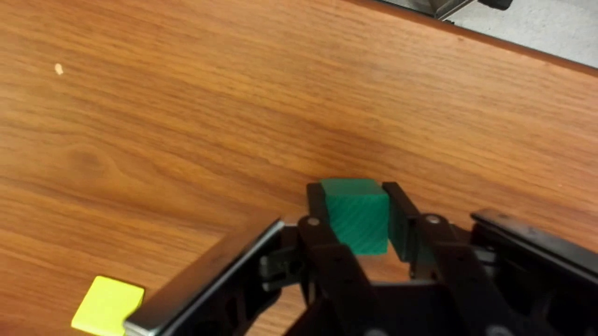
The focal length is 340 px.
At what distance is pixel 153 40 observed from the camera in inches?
7.03

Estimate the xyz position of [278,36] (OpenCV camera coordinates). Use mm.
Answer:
(-11, -68, 175)

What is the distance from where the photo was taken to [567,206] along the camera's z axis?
0.621ft

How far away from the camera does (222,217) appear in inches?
7.80

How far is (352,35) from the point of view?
0.174 meters

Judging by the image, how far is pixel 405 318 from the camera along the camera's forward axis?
8.3 cm

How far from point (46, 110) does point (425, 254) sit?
0.206m

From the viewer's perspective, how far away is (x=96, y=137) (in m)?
0.191

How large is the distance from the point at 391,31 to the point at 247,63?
75mm

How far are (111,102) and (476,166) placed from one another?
7.93 inches

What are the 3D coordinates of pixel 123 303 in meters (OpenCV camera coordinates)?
(-0.103, 0.079, 0.201)

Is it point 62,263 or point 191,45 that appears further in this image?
point 62,263

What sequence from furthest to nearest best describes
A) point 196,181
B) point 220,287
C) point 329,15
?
1. point 196,181
2. point 329,15
3. point 220,287

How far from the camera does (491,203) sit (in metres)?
0.190

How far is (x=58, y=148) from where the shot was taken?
0.636 ft

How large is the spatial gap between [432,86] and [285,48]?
7.8 centimetres

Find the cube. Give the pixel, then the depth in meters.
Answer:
(358,221), 0.158 meters

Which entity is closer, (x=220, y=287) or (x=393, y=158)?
(x=220, y=287)
